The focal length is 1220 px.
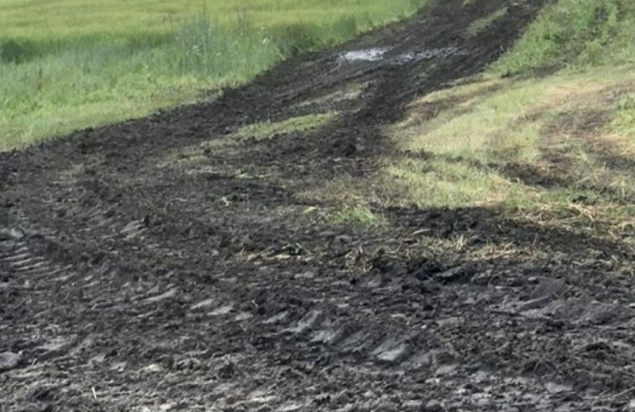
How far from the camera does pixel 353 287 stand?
635 centimetres

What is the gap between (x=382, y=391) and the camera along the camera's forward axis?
4.84 m

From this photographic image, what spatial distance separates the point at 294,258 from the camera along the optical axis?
7119 millimetres

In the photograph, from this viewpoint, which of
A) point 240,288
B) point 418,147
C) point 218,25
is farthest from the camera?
point 218,25

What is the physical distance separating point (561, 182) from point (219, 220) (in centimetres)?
267

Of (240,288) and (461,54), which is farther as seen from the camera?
(461,54)

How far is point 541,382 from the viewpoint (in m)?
4.82

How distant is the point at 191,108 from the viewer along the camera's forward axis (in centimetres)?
1643

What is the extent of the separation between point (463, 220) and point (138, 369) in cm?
311

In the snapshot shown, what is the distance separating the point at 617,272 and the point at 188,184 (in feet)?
15.8

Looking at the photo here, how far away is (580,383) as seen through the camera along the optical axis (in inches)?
187

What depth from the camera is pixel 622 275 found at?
6250 millimetres

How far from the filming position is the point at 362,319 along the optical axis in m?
5.76

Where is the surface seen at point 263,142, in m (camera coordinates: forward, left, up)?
(12.88, 0.56, 0.66)

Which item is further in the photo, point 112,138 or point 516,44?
point 516,44

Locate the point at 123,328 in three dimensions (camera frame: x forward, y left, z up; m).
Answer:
(5.99, 0.94, -0.59)

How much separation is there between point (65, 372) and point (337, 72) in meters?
14.4

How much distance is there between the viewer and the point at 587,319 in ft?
18.2

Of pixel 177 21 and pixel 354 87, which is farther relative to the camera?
pixel 177 21

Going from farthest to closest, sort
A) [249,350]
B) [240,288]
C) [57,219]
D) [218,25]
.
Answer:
[218,25], [57,219], [240,288], [249,350]

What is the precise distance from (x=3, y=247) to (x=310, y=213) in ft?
6.75

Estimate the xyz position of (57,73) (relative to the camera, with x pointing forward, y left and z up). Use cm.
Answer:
(2117, 441, 226)

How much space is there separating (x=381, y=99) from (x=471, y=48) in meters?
5.42
